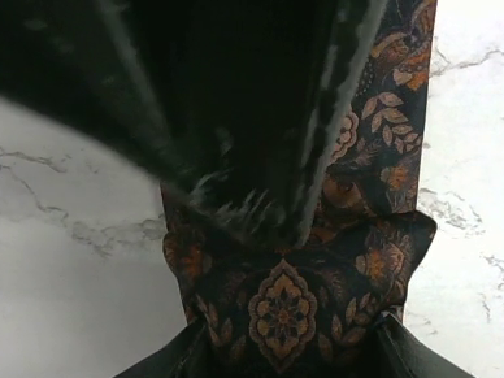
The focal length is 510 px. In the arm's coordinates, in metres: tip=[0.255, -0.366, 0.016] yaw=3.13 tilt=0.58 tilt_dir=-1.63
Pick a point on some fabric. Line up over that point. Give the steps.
Fabric: pixel (289, 315)
Where the gripper would land: (295, 315)
Offset right in the picture ≈ -0.001 m
Offset up in the picture ≈ 0.015 m
Picture right, in the arm's axes = (cos(yaw), sin(yaw)) = (cos(3.13), sin(3.13)) = (-1.000, 0.012)
Picture up, in the arm's axes = (-sin(yaw), cos(yaw)) = (-0.012, -1.000)
Move = offset right × picture right + offset up × picture up = -0.001 × (-1.000, 0.012) + 0.015 × (-0.012, -1.000) = (0.001, -0.015) m
New position = tip + move = (0.255, -0.366) + (0.001, -0.015) = (0.256, -0.381) m
Distance to move = √(0.001² + (-0.015)²) = 0.015 m
Lined up before the move (within 0.02 m)? 0.015 < 0.02, so yes
